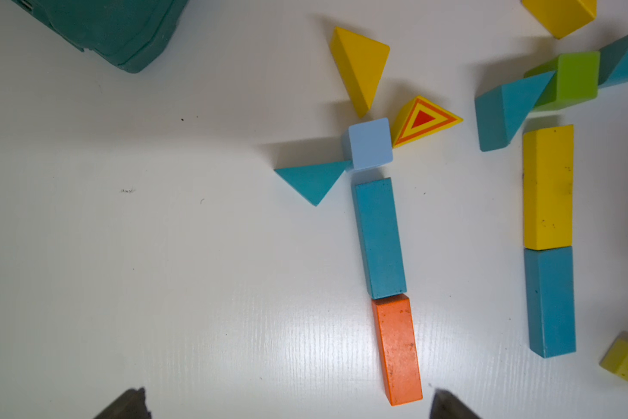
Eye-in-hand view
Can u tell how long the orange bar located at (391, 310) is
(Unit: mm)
Roughly 92 millimeters.
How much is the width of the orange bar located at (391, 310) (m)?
Roughly 0.031 meters.
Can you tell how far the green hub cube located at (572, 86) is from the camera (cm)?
Roughly 20.6 centimeters.
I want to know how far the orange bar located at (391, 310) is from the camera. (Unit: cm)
Roughly 24.3 centimeters.
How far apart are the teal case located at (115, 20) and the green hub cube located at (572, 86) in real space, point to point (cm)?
Roughly 31.1 centimeters.
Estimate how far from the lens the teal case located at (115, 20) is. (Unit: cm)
Roughly 17.6 centimeters.
